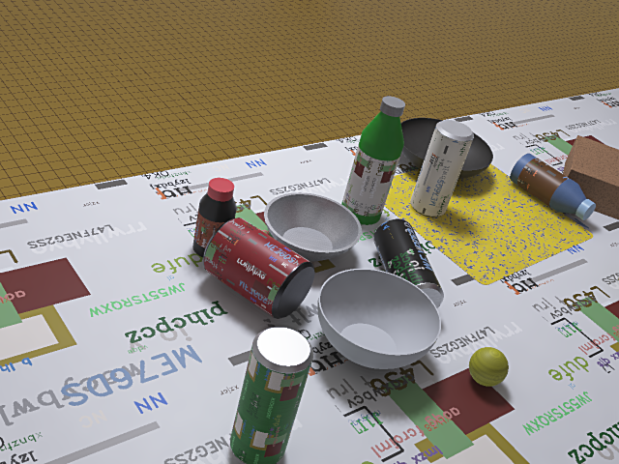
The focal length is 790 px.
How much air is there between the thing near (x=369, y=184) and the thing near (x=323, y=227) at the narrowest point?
1.4 in
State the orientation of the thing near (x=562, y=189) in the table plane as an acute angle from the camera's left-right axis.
49°
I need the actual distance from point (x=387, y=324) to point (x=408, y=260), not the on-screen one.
3.4 in
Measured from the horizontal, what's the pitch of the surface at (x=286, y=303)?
90°
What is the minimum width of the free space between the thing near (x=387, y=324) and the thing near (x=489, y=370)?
1.9 in
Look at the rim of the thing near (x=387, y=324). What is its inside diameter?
5.2 in
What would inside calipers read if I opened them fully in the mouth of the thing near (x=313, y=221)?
4.6 in
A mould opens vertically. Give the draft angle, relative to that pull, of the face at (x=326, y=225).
44°
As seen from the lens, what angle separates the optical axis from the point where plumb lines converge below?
55°
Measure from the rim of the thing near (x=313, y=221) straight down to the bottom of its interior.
1.4 in
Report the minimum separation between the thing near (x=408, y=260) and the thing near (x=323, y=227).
1.0 in
